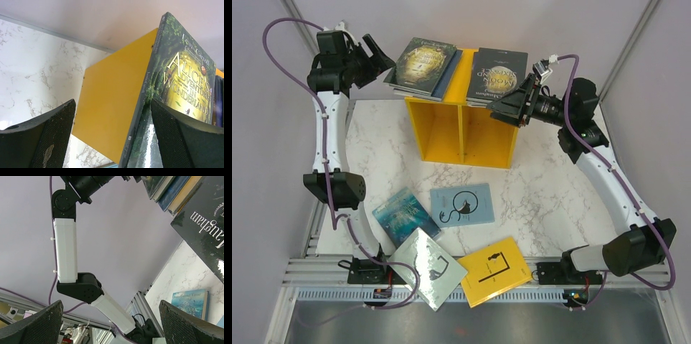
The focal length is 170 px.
the black book seen at (221, 227) distance (gripper tips) (cm) = 10.2
